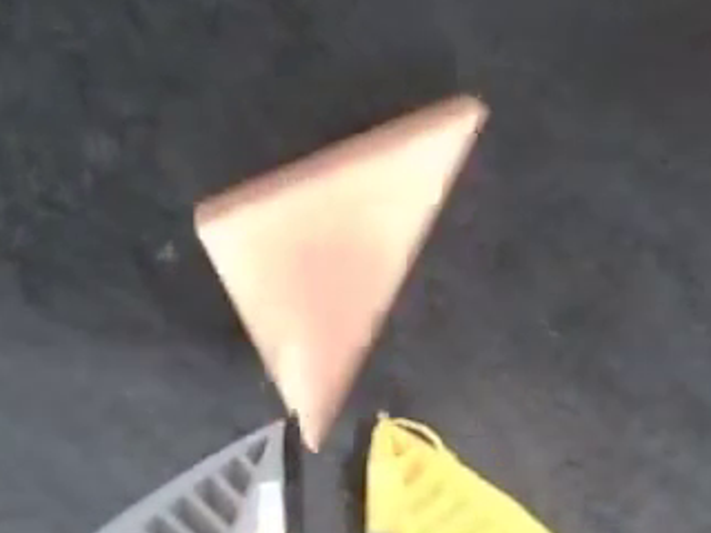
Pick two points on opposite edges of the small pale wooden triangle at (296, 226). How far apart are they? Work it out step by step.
Real size ≈ 2.5 cm
Edges: (226, 191), (402, 279)
Size in the image = √((402 - 226)² + (279 - 191)²) = 197 px
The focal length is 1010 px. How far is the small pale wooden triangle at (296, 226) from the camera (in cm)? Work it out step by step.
Distance from the camera = focal length × real size / size in the image = 1010 × 2.5 / 197 = 12.8 cm
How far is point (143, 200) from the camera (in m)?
0.116
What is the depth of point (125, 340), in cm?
12.4
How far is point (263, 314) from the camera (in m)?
0.124
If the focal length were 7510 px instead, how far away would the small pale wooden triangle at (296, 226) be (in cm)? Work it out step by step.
Distance from the camera = focal length × real size / size in the image = 7510 × 2.5 / 197 = 95.3 cm
